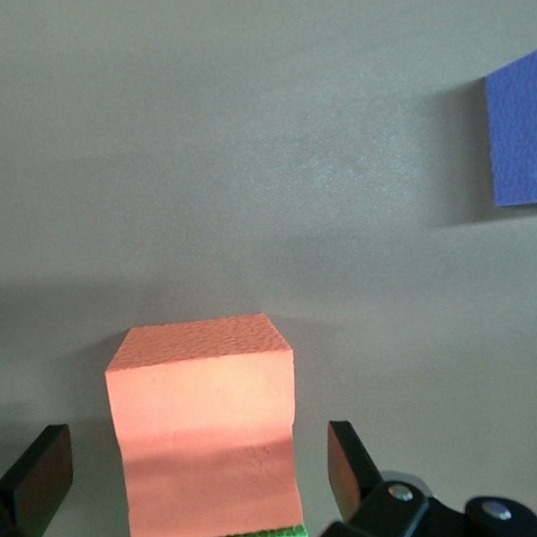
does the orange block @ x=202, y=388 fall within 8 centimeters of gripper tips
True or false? true
